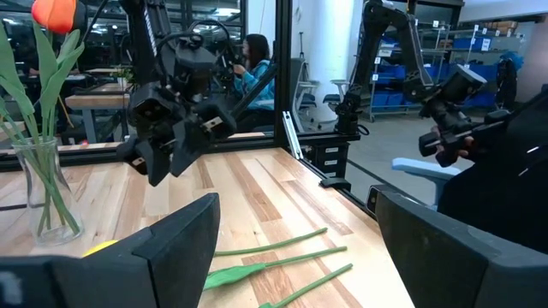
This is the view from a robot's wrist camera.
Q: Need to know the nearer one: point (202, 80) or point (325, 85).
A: point (202, 80)
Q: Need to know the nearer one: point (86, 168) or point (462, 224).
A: point (462, 224)
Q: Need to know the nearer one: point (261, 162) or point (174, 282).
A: point (174, 282)
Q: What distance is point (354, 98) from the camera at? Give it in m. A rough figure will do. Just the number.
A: 0.86
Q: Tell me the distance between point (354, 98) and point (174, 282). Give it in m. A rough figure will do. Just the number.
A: 0.86
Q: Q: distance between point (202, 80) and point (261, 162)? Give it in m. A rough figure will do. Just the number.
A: 0.34
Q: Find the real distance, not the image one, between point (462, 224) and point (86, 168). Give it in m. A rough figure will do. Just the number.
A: 0.78
